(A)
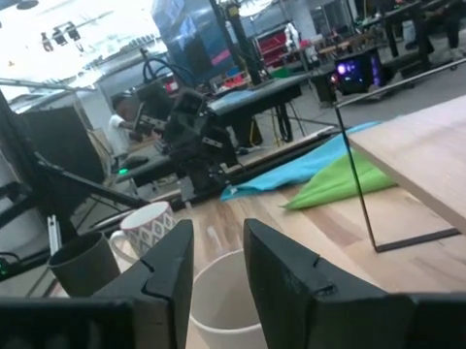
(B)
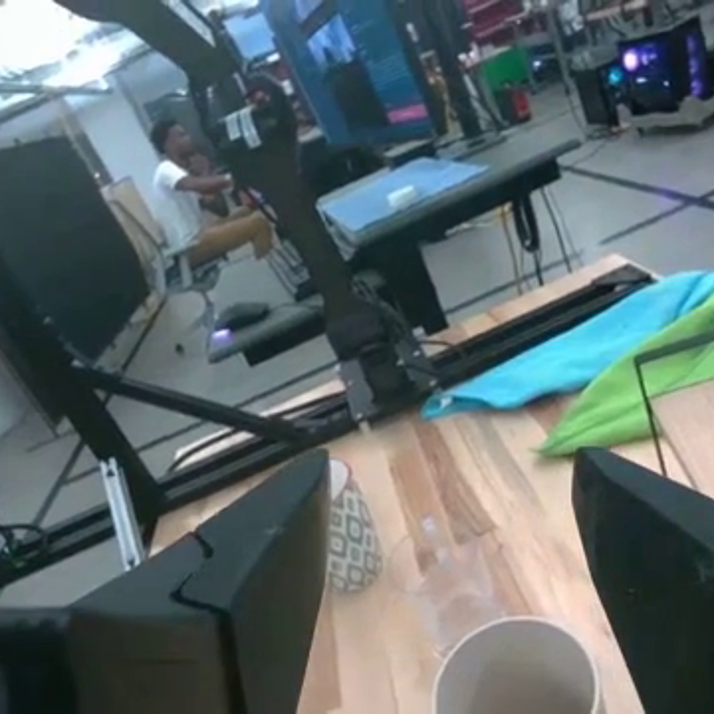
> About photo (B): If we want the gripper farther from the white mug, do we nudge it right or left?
Left
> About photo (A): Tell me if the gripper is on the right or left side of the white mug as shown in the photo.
Right
